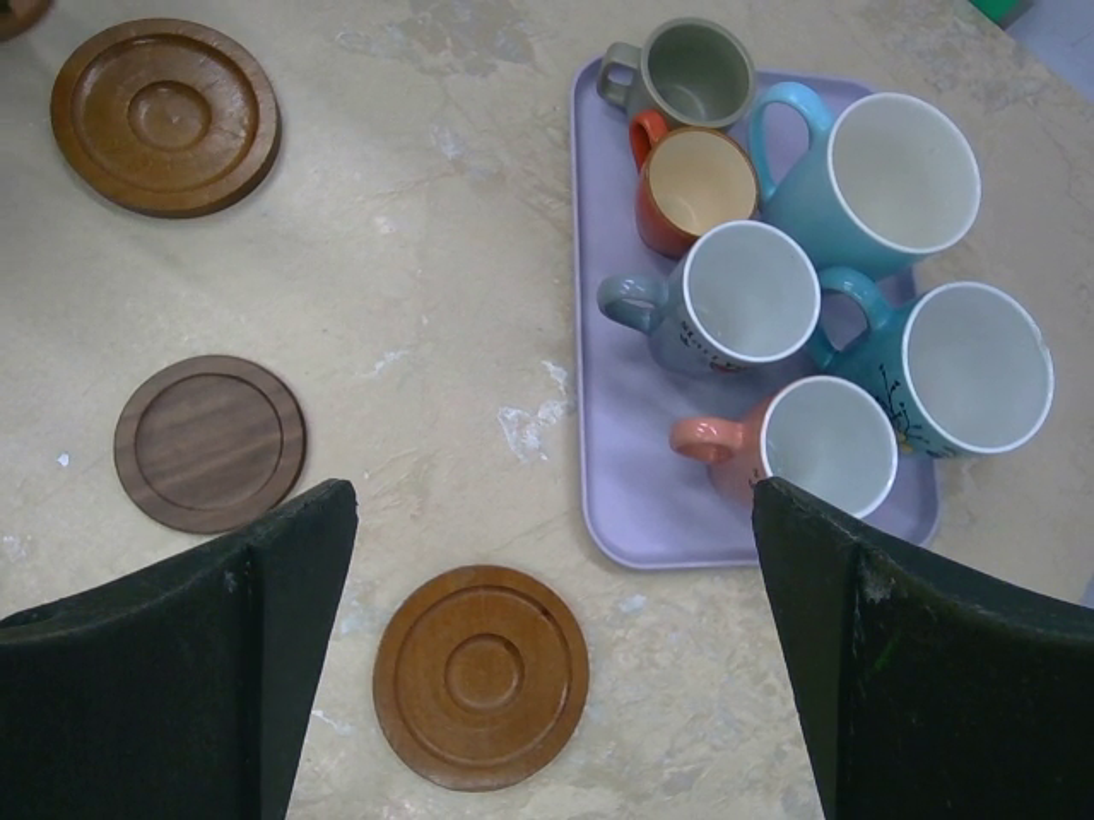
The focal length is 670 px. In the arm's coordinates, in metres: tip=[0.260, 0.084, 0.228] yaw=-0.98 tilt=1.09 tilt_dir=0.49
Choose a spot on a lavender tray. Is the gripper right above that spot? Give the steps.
Lavender tray: at (655, 513)
Where the gripper would land: (480, 521)
Offset right in the image ≈ 0.097 m
Offset up in the image ≈ 0.005 m
Image right, in the arm's axes = (cos(yaw), sin(yaw)) = (cos(-0.98), sin(-0.98)) = (0.557, -0.830)
Image up, in the arm's axes = (-sin(yaw), cos(yaw)) = (0.830, 0.557)
Move = offset right * image right + offset up * image up = 0.097 * (0.557, -0.830) + 0.005 * (0.830, 0.557) = (0.058, -0.078) m
Goal = tip + move = (0.260, 0.084) + (0.058, -0.078) = (0.318, 0.006) m
Distance to move = sqrt(0.058^2 + (-0.078)^2) = 0.097 m
Lined up (within 0.02 m)? 0.097 >= 0.02, so no
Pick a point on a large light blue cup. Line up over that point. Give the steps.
Large light blue cup: at (882, 188)
Where the gripper would land: (480, 521)
Offset right in the image ≈ 0.207 m
Offset up in the image ≈ 0.176 m
Image right, in the arm's axes = (cos(yaw), sin(yaw)) = (cos(-0.98), sin(-0.98)) = (0.557, -0.830)
Image up, in the arm's axes = (-sin(yaw), cos(yaw)) = (0.830, 0.557)
Move = offset right * image right + offset up * image up = 0.207 * (0.557, -0.830) + 0.176 * (0.830, 0.557) = (0.261, -0.074) m
Goal = tip + move = (0.260, 0.084) + (0.261, -0.074) = (0.521, 0.010) m
Distance to move = sqrt(0.261^2 + (-0.074)^2) = 0.271 m
Already lined up (within 0.02 m)? 0.271 >= 0.02, so no
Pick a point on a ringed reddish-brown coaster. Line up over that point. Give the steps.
Ringed reddish-brown coaster: at (481, 675)
Where the gripper would land: (480, 521)
Offset right in the image ≈ 0.002 m
Offset up in the image ≈ -0.078 m
Image right, in the arm's axes = (cos(yaw), sin(yaw)) = (cos(-0.98), sin(-0.98)) = (0.557, -0.830)
Image up, in the arm's axes = (-sin(yaw), cos(yaw)) = (0.830, 0.557)
Move = offset right * image right + offset up * image up = 0.002 * (0.557, -0.830) + (-0.078) * (0.830, 0.557) = (-0.064, -0.045) m
Goal = tip + move = (0.260, 0.084) + (-0.064, -0.045) = (0.196, 0.039) m
Distance to move = sqrt((-0.064)^2 + (-0.045)^2) = 0.078 m
Already lined up (within 0.02 m)? 0.078 >= 0.02, so no
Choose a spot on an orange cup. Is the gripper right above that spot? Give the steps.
Orange cup: at (696, 178)
Where the gripper would land: (480, 521)
Offset right in the image ≈ 0.106 m
Offset up in the image ≈ 0.178 m
Image right, in the arm's axes = (cos(yaw), sin(yaw)) = (cos(-0.98), sin(-0.98)) = (0.557, -0.830)
Image up, in the arm's axes = (-sin(yaw), cos(yaw)) = (0.830, 0.557)
Move = offset right * image right + offset up * image up = 0.106 * (0.557, -0.830) + 0.178 * (0.830, 0.557) = (0.207, 0.011) m
Goal = tip + move = (0.260, 0.084) + (0.207, 0.011) = (0.467, 0.095) m
Distance to move = sqrt(0.207^2 + 0.011^2) = 0.207 m
Lined up (within 0.02 m)? 0.207 >= 0.02, so no
